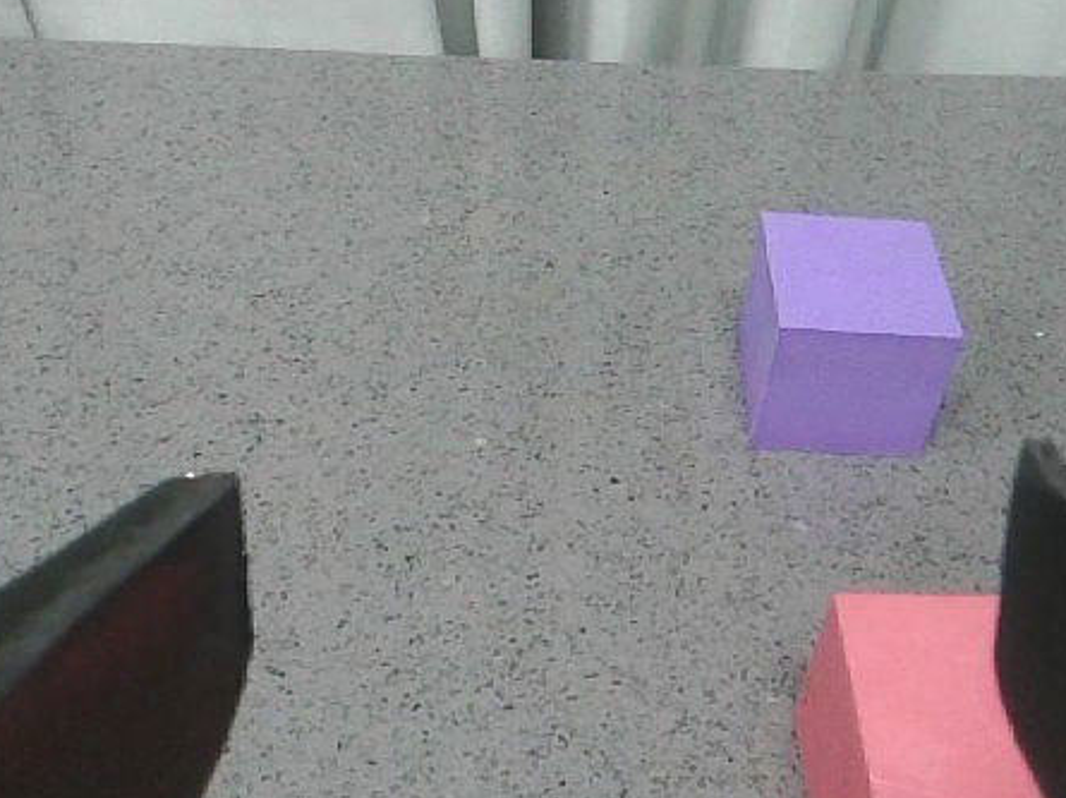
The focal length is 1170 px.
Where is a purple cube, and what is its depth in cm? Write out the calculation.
Location: (849, 319)
Opposite edges: (843, 450), (859, 218)
Size in pixels = √((859 - 843)² + (450 - 218)²) = 233 px
Physical size ≈ 8.2 cm
Distance from the camera = focal length × physical size / size in pixels = 1170 × 8.2 / 233 = 41.2 cm
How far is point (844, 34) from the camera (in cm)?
62.3
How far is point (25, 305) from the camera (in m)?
0.44
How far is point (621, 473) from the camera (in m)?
0.40
